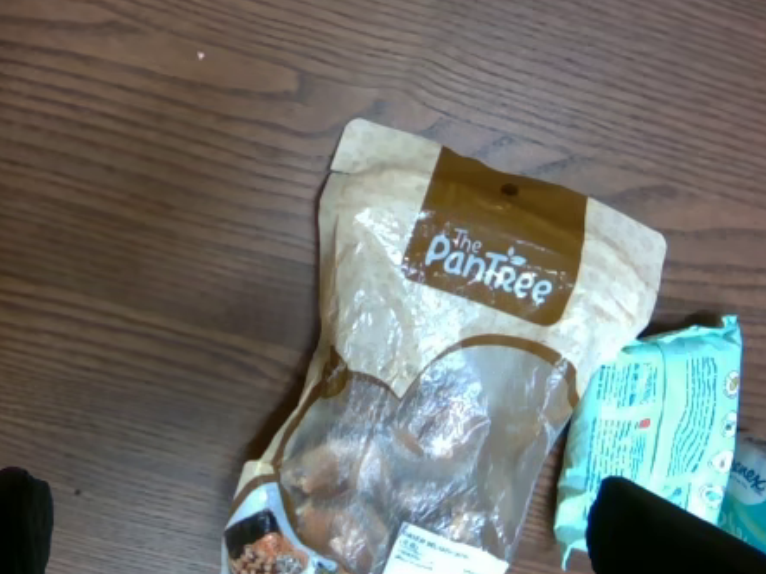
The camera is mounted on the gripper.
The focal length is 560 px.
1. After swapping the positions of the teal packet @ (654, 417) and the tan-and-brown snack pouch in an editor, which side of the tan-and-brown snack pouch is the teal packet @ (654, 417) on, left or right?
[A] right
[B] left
B
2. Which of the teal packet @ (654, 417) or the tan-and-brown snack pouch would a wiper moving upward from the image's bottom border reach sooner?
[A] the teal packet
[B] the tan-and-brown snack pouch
A
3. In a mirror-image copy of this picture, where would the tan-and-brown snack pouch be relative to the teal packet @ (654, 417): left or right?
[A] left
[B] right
B
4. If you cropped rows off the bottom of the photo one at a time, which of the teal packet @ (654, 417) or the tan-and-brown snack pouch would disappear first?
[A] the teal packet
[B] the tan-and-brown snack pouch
A
